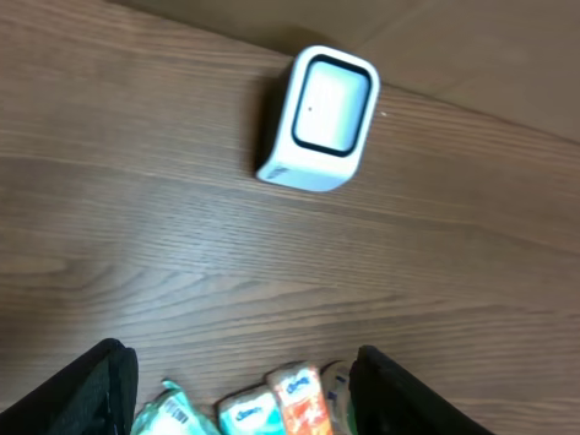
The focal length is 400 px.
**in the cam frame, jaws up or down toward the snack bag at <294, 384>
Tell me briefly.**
Down, toward the snack bag at <294, 384>.

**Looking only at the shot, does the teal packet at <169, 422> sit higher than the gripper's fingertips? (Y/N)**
N.

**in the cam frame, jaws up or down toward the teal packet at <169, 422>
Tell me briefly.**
Down, toward the teal packet at <169, 422>.

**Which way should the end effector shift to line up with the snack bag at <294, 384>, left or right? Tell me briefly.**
From what I can see, right.

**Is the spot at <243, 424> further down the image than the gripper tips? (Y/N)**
Y.

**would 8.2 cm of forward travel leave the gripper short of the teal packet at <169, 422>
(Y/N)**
Y.

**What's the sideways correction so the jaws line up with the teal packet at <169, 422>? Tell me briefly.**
About 6 cm left.

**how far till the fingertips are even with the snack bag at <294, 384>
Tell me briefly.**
21 cm ahead.

